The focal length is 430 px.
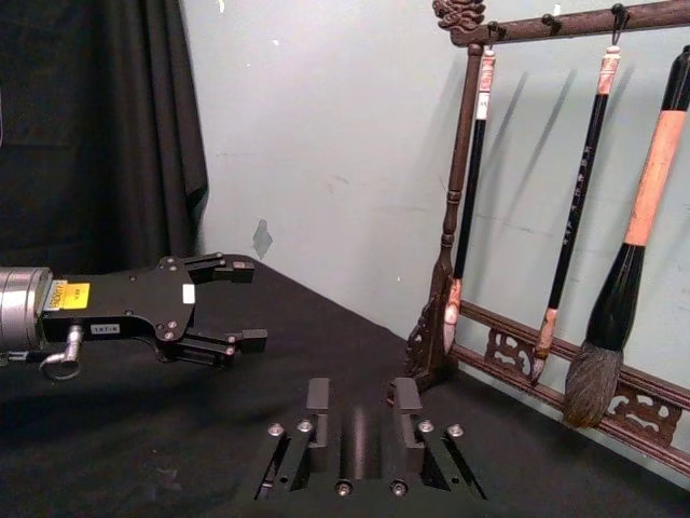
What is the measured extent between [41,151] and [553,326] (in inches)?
36.88

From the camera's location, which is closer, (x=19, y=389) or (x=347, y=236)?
(x=19, y=389)

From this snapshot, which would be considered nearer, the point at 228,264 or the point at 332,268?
the point at 228,264

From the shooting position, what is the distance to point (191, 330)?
299mm

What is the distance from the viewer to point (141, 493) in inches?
12.01

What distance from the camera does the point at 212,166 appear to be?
899 mm

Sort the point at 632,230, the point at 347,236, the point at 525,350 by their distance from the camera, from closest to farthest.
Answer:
the point at 632,230 < the point at 525,350 < the point at 347,236

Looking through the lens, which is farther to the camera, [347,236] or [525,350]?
[347,236]

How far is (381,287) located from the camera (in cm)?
56.6

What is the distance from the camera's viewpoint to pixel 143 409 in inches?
15.31

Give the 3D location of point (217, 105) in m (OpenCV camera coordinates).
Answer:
(-0.248, -0.305, 0.838)

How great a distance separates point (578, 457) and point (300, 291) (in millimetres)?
427

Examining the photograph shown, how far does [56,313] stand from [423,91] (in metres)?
0.40

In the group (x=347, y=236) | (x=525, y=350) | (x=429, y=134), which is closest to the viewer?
(x=525, y=350)

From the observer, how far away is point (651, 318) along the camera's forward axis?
1.090 feet

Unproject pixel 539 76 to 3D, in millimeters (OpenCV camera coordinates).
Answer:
(171, -159, 365)

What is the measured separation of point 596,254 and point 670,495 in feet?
0.63

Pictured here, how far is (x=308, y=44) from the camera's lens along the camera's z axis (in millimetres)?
594

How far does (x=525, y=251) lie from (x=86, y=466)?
0.42 meters

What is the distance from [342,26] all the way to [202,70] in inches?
17.26

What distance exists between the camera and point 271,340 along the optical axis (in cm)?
52.3

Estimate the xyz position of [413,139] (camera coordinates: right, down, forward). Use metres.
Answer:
(0.081, -0.137, 0.485)

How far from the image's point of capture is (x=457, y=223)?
1.362 feet
